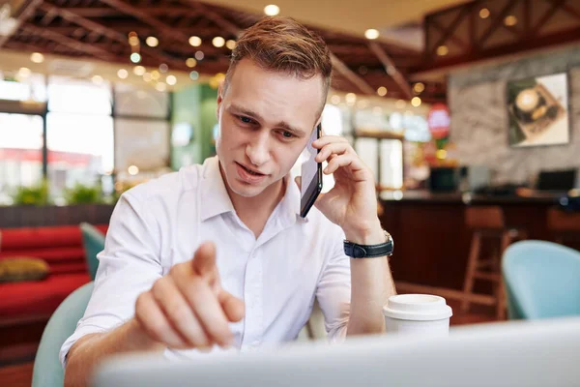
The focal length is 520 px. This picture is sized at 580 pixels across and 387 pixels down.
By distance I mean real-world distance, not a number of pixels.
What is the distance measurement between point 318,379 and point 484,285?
5512mm

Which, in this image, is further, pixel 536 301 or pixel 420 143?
pixel 420 143

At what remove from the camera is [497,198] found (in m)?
5.29

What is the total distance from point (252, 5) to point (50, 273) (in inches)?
146

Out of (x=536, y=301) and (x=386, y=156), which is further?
(x=386, y=156)

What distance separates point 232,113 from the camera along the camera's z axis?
1.10 m

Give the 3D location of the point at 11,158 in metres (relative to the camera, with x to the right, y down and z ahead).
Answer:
(-6.23, -0.79, 11.67)

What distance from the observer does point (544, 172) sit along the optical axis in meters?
6.48

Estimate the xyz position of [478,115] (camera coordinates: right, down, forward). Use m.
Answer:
(2.79, -1.15, 7.71)

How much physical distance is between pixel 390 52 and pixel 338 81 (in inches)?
358

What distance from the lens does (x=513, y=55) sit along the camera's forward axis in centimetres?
657

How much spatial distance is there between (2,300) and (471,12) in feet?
21.0

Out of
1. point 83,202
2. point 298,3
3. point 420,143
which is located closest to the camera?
point 83,202

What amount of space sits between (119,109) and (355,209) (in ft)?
41.6

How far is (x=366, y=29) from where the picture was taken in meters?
7.10

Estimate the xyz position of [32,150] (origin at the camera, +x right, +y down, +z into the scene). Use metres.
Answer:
(-5.80, -0.97, 11.76)

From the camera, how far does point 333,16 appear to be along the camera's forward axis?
656cm

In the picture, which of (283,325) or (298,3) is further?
(298,3)

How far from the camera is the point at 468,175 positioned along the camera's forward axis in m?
7.02

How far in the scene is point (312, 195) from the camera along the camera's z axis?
110 centimetres

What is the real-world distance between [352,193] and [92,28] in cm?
827

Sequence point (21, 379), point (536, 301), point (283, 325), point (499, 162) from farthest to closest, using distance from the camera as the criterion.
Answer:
point (499, 162), point (21, 379), point (536, 301), point (283, 325)

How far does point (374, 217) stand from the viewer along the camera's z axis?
3.88 feet
